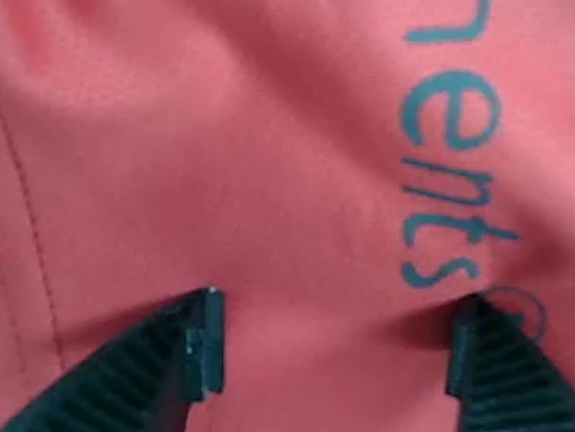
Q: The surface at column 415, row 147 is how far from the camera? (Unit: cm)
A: around 10.9 centimetres
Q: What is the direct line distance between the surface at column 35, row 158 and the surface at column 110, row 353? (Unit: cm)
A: around 3.2 centimetres
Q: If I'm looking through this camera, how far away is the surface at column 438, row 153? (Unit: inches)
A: around 4.3 inches
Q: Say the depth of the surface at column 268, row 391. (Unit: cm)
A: around 13.4 centimetres
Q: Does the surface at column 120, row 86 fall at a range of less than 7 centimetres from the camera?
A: no
